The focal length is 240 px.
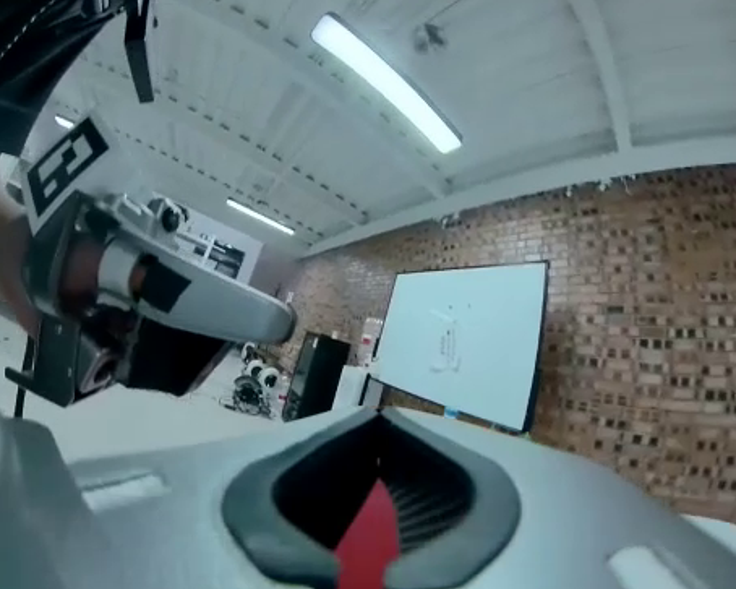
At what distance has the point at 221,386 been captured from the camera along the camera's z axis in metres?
2.839

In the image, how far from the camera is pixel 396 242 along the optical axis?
2.865 meters

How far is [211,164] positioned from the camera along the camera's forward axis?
340.9 cm

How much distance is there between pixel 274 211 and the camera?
4540 millimetres

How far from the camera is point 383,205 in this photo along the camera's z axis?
11.119ft

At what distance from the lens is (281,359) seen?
3.406 metres

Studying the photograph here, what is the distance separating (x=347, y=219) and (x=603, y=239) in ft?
10.579

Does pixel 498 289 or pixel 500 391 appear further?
pixel 498 289

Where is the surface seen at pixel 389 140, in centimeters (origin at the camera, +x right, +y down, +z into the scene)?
(19.3, -144.0, 204.6)

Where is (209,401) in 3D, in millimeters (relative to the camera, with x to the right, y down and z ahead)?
(-1717, 1160, 2304)

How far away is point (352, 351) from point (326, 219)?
2.556 metres

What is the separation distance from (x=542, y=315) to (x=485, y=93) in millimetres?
1658

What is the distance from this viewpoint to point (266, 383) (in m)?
3.093

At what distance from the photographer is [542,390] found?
1.215 meters

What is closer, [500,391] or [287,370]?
[500,391]

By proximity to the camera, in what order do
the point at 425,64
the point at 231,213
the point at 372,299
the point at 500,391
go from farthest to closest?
the point at 231,213
the point at 372,299
the point at 425,64
the point at 500,391

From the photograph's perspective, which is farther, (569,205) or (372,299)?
(372,299)

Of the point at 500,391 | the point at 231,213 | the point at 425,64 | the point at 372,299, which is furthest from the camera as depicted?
the point at 231,213

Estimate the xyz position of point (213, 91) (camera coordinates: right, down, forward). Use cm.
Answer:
(-172.2, -218.6, 195.7)

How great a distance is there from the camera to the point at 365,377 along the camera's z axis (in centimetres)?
199.8

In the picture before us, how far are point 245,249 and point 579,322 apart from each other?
6.263m

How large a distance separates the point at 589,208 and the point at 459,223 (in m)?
1.130

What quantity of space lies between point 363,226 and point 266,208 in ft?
7.167
